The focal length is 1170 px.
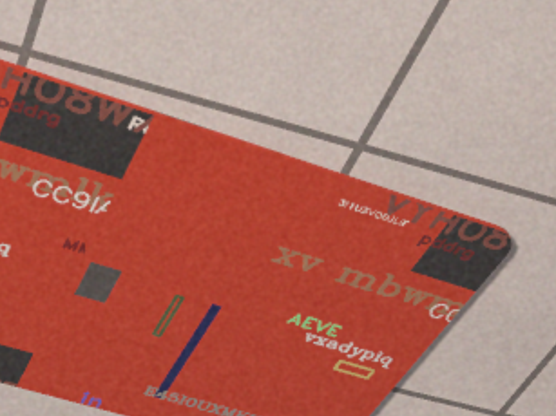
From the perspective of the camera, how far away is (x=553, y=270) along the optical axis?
0.15 m

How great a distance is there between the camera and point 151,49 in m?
0.13

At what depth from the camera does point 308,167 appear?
0.14m

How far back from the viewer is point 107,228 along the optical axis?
14.3 centimetres

